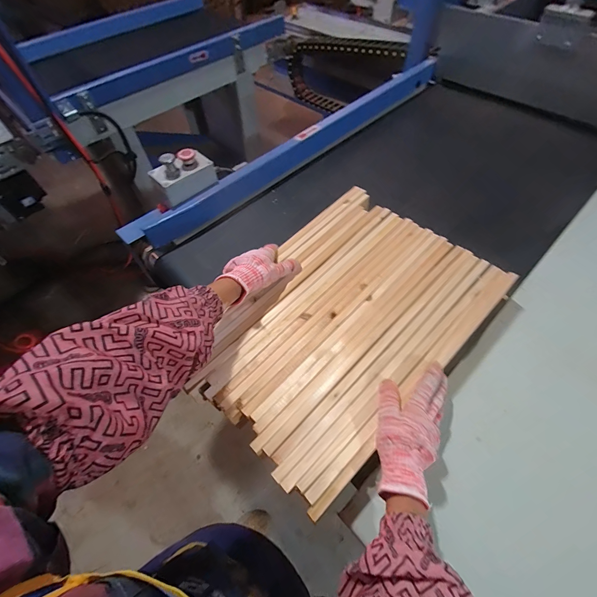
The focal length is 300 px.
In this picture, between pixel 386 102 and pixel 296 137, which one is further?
pixel 386 102

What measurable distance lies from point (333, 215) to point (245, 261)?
0.779 ft

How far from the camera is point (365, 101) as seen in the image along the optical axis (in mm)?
890

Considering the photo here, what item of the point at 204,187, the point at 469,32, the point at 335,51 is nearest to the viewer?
the point at 204,187

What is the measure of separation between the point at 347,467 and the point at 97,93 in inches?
45.93

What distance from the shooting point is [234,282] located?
1.474 feet

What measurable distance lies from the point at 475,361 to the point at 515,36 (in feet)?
3.05

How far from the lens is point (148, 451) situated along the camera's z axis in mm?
1145

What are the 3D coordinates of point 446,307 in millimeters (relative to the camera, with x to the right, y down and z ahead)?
(245, 15, 503)

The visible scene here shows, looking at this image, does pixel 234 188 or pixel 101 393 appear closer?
pixel 101 393

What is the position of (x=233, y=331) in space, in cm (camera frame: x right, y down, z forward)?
(-10.5, 5.3, 48.7)

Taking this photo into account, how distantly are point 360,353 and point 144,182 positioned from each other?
1150mm

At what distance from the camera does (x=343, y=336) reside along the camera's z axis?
478 mm

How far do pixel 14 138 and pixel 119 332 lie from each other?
2.867 ft

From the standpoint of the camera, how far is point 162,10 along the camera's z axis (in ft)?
4.34

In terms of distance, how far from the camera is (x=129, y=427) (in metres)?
0.27

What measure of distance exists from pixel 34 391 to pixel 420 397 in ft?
1.33

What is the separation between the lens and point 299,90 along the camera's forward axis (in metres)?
1.89

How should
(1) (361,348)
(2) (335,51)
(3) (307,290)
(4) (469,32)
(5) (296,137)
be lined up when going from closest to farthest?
(1) (361,348)
(3) (307,290)
(5) (296,137)
(4) (469,32)
(2) (335,51)

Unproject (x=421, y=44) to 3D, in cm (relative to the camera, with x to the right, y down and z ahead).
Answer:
(40.1, -82.8, 100.8)

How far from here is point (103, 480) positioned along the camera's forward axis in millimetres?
1077

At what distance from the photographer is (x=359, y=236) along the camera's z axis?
1.954 ft

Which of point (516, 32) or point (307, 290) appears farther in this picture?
point (516, 32)
